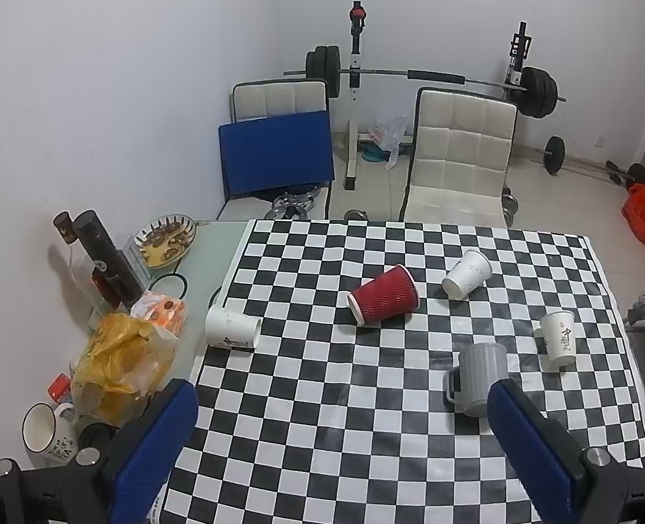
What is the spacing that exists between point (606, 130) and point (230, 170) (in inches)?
114.51

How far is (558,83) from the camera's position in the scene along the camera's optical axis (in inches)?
75.81

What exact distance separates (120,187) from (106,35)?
0.40 m

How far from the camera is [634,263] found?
1659mm

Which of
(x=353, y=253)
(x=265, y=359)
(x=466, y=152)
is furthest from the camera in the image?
(x=466, y=152)

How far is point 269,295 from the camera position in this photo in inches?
28.57

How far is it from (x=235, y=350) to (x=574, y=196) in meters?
2.62

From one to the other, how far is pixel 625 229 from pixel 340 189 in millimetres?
2136

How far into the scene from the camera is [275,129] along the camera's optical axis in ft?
4.57

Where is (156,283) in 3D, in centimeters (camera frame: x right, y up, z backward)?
(-39.6, -4.7, -77.6)

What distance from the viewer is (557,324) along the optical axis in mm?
552

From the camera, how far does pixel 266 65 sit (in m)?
1.81

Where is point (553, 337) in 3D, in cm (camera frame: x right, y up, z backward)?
(43.1, -13.9, -54.9)

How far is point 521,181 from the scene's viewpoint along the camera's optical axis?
2.24 metres

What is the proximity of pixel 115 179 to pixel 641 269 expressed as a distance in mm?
2757

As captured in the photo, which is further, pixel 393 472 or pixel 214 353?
pixel 214 353

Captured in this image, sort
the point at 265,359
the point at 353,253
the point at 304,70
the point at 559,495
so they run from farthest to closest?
the point at 304,70 > the point at 353,253 > the point at 265,359 > the point at 559,495

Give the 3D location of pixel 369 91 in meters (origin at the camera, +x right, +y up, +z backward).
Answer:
(0.309, 1.166, -2.196)

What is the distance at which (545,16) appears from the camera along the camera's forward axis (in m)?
1.58

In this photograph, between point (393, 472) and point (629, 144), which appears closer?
point (393, 472)

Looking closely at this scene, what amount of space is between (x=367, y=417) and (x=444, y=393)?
0.464 ft

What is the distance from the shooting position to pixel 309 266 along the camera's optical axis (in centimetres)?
77.4

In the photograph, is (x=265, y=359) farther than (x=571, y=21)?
No
